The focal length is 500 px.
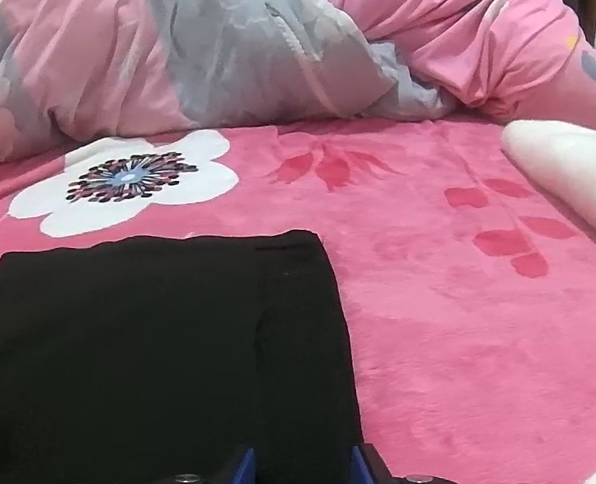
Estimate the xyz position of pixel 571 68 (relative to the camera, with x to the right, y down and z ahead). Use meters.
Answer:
(0.368, -0.256, 0.599)

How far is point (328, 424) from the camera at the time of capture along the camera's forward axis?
182 millimetres

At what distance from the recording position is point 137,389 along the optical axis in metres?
0.198

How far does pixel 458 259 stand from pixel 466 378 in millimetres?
129

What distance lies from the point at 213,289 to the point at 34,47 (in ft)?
1.356

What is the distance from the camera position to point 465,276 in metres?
0.313

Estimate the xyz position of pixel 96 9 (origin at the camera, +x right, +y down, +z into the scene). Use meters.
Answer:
(-0.227, -0.277, 0.510)

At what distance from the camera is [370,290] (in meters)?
0.293

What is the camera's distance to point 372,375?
0.222 meters

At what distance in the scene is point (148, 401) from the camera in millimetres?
192

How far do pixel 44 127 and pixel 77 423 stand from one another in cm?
47.2

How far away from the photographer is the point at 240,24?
0.546 meters

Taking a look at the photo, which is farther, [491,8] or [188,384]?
[491,8]

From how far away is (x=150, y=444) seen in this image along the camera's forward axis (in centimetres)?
15.7

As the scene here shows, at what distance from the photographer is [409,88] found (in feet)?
2.159

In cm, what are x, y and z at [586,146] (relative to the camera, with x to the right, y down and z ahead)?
(26.5, -10.0, 41.3)

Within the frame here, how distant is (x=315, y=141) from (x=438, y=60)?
244 millimetres

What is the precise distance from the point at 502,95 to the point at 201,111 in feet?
1.313

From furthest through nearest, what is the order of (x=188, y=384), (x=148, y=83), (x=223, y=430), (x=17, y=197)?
1. (x=148, y=83)
2. (x=17, y=197)
3. (x=188, y=384)
4. (x=223, y=430)

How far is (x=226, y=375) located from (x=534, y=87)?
605 mm

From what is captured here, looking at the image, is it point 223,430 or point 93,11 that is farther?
point 93,11

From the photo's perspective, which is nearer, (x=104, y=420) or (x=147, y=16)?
(x=104, y=420)

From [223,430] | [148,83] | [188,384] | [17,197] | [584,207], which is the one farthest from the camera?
[148,83]
